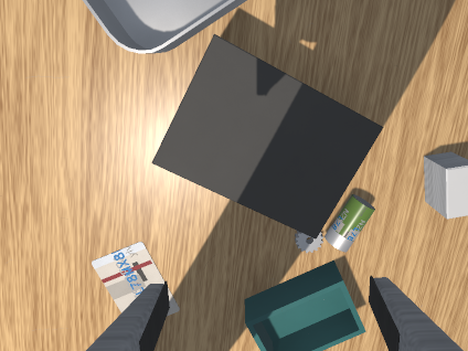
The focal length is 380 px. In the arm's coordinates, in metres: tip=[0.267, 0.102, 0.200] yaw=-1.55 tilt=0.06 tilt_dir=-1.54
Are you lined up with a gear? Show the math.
Gear: pixel (308, 243)
Spot straight below the gripper: (252, 155)
Error right in the picture: about 0.055 m
Error up in the picture: about -0.110 m
Picture right, in the arm's axes = (cos(yaw), sin(yaw)) = (cos(-1.55), sin(-1.55)) = (0.021, -1.000)
Picture up, in the arm's axes = (-sin(yaw), cos(yaw)) = (1.000, 0.021)
Move = error right * picture right + error up * picture up = 0.055 * (0.021, -1.000) + (-0.110) * (1.000, 0.021) = (-0.109, -0.057) m
Goal = tip + move = (0.267, 0.102) + (-0.109, -0.057) = (0.158, 0.045) m
Length of the move = sqrt((-0.109)^2 + (-0.057)^2) = 0.123 m
Lined up (within 0.02 m)? 0.123 >= 0.02, so no
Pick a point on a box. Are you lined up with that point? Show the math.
Box: pixel (265, 139)
Spot straight below the gripper: (252, 155)
Error right in the picture: about 0.009 m
Error up in the picture: about 0.012 m
Picture right, in the arm's axes = (cos(yaw), sin(yaw)) = (cos(-1.55), sin(-1.55)) = (0.021, -1.000)
Picture up, in the arm's axes = (-sin(yaw), cos(yaw)) = (1.000, 0.021)
Move = error right * picture right + error up * picture up = 0.009 * (0.021, -1.000) + 0.012 * (1.000, 0.021) = (0.012, -0.009) m
Goal = tip + move = (0.267, 0.102) + (0.012, -0.009) = (0.279, 0.093) m
Length of the move = sqrt(0.012^2 + (-0.009)^2) = 0.015 m
Lined up (within 0.02 m)? 0.015 < 0.02, so yes
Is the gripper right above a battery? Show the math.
Battery: pixel (349, 223)
Spot straight below the gripper: (252, 155)
Error right in the picture: about 0.089 m
Error up in the picture: about -0.083 m
Picture right, in the arm's axes = (cos(yaw), sin(yaw)) = (cos(-1.55), sin(-1.55)) = (0.021, -1.000)
Picture up, in the arm's axes = (-sin(yaw), cos(yaw)) = (1.000, 0.021)
Move = error right * picture right + error up * picture up = 0.089 * (0.021, -1.000) + (-0.083) * (1.000, 0.021) = (-0.081, -0.091) m
Goal = tip + move = (0.267, 0.102) + (-0.081, -0.091) = (0.186, 0.011) m
Length of the move = sqrt((-0.081)^2 + (-0.091)^2) = 0.122 m
Lined up (within 0.02 m)? 0.122 >= 0.02, so no
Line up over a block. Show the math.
Block: pixel (450, 184)
Spot straight below the gripper: (252, 155)
Error right in the picture: about 0.173 m
Error up in the picture: about -0.042 m
Picture right, in the arm's axes = (cos(yaw), sin(yaw)) = (cos(-1.55), sin(-1.55)) = (0.021, -1.000)
Picture up, in the arm's axes = (-sin(yaw), cos(yaw)) = (1.000, 0.021)
Move = error right * picture right + error up * picture up = 0.173 * (0.021, -1.000) + (-0.042) * (1.000, 0.021) = (-0.038, -0.174) m
Goal = tip + move = (0.267, 0.102) + (-0.038, -0.174) = (0.229, -0.072) m
Length of the move = sqrt((-0.038)^2 + (-0.174)^2) = 0.178 m
Lined up to begin with (within 0.02 m)? 0.178 >= 0.02, so no
